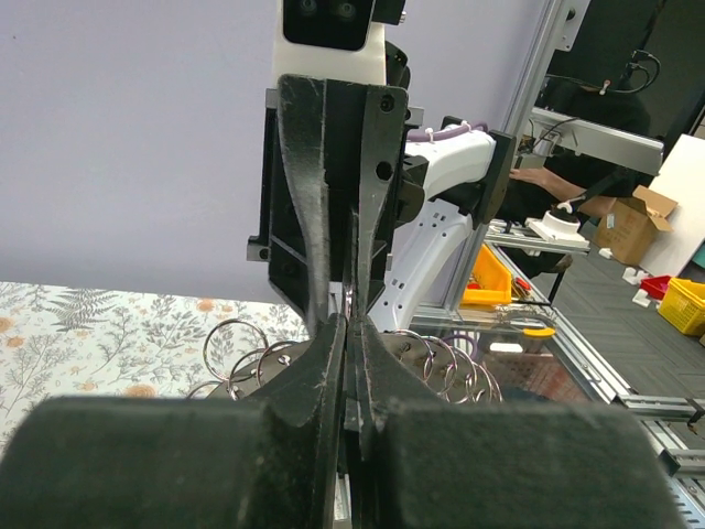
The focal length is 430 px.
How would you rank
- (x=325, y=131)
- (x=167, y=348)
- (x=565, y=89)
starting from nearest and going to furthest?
(x=325, y=131)
(x=167, y=348)
(x=565, y=89)

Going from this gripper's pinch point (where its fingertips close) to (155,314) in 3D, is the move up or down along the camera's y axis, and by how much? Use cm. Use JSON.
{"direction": "down", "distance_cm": 5.6}

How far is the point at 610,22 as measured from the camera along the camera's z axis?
0.761 m

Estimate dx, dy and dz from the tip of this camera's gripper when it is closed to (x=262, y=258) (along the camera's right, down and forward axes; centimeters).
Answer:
(-4.6, -2.5, 8.0)

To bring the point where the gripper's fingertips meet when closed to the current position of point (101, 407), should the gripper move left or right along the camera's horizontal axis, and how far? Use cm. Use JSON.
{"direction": "left", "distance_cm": 1.6}

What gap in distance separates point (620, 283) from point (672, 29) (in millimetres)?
2015

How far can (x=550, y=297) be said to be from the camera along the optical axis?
191.8cm

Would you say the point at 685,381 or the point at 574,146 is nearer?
the point at 574,146

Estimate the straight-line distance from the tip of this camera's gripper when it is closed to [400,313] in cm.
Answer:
39.0

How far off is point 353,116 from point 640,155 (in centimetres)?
90.3

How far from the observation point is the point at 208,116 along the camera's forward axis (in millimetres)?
684

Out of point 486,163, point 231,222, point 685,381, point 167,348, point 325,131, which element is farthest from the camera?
point 685,381

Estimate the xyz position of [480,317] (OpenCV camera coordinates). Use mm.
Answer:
(269, 103, 918)

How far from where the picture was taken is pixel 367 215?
18.3 cm

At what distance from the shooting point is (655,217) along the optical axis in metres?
3.909

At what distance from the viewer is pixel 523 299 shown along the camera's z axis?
1.037 metres

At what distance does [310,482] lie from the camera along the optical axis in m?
0.056

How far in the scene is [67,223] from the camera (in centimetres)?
73.3

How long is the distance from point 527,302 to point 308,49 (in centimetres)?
94.5

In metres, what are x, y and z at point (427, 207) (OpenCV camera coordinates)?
(0.095, -0.081, 0.560)

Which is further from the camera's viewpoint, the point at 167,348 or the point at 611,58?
the point at 611,58

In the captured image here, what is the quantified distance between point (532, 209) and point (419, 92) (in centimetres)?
97.1

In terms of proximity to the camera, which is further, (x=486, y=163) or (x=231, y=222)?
(x=231, y=222)

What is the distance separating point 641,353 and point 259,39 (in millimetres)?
2935

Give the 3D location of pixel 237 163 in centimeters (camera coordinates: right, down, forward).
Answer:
(-20.1, -18.1, 72.8)

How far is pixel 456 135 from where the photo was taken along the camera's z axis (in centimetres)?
48.2

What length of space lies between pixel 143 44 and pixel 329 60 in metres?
0.562
